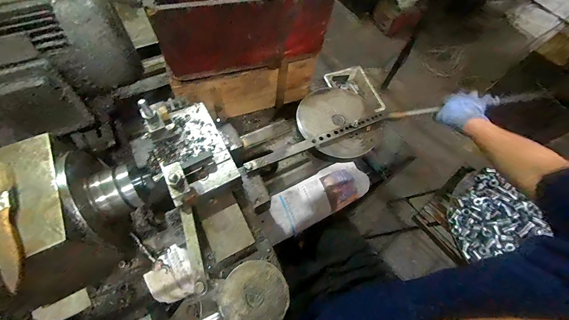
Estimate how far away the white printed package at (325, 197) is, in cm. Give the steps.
Edge pixels: (268, 233), (369, 180)
Physical span ≈ 27.8 cm
Span in pixels = sqrt((369 - 268)^2 + (233 - 180)^2) = 114 px
Focal length ≈ 250 px
Depth = focal length * physical span / span in pixels = 250 * 27.8 / 114 = 61.0 cm
